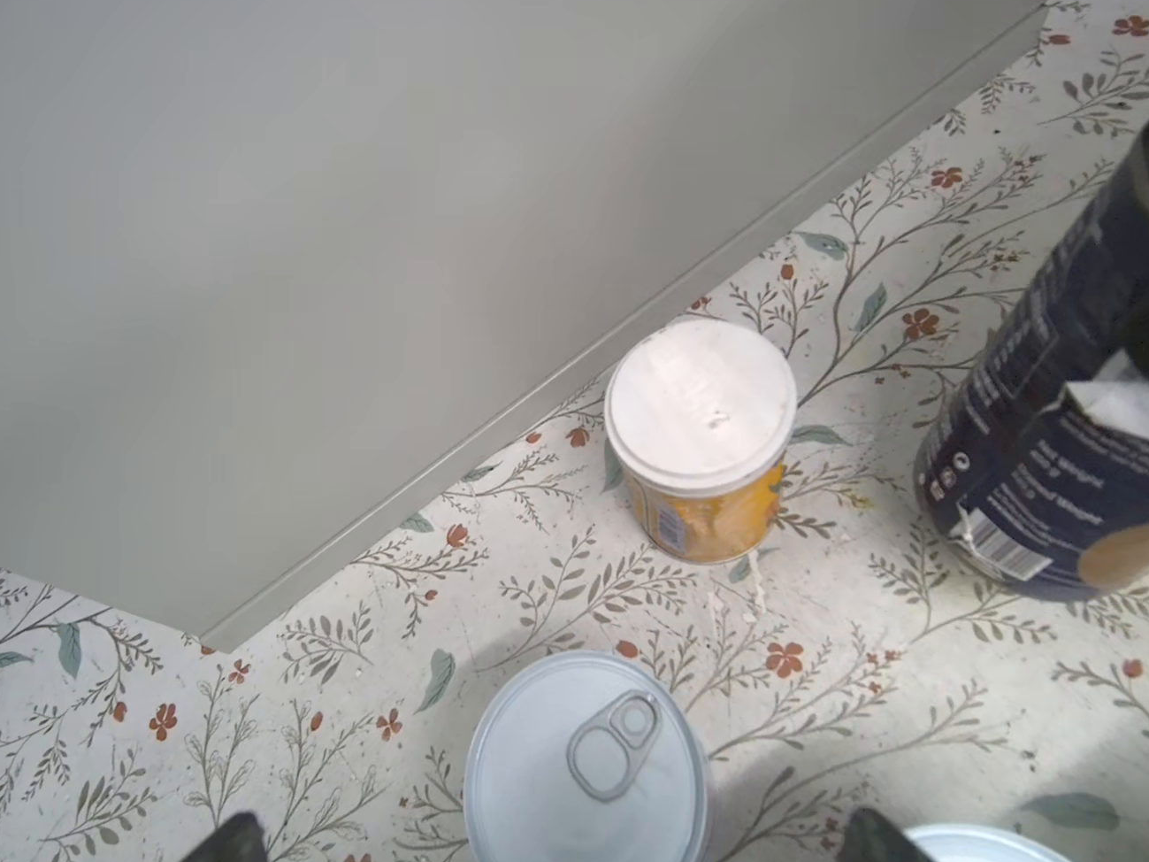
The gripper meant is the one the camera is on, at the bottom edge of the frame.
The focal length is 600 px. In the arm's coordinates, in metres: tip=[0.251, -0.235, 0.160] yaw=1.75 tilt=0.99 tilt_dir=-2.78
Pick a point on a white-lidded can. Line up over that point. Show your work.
White-lidded can: at (586, 763)
Spot straight below the gripper: (630, 851)
Error right in the image ~ -0.011 m
Error up in the image ~ 0.022 m
Image right, in the arm's axes = (cos(yaw), sin(yaw)) = (cos(1.75), sin(1.75)) = (-0.178, 0.984)
Image up, in the arm's axes = (-sin(yaw), cos(yaw)) = (-0.984, -0.178)
Move = error right * image right + error up * image up = -0.011 * (-0.178, 0.984) + 0.022 * (-0.984, -0.178) = (-0.020, -0.015) m
New position = tip + move = (0.251, -0.235) + (-0.020, -0.015) = (0.231, -0.250) m
Distance to move = sqrt((-0.020)**2 + (-0.015)**2) = 0.025 m
Lined up to begin with (within 0.02 m)? 0.025 >= 0.02, so no
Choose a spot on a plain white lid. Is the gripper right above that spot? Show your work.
Plain white lid: at (704, 383)
Spot straight below the gripper: (630, 851)
Error right in the image ~ 0.040 m
Error up in the image ~ 0.135 m
Image right, in the arm's axes = (cos(yaw), sin(yaw)) = (cos(1.75), sin(1.75)) = (-0.178, 0.984)
Image up, in the arm's axes = (-sin(yaw), cos(yaw)) = (-0.984, -0.178)
Move = error right * image right + error up * image up = 0.040 * (-0.178, 0.984) + 0.135 * (-0.984, -0.178) = (-0.140, 0.015) m
New position = tip + move = (0.251, -0.235) + (-0.140, 0.015) = (0.111, -0.220) m
Distance to move = sqrt((-0.140)**2 + 0.015**2) = 0.141 m
Lined up (within 0.02 m)? 0.141 >= 0.02, so no
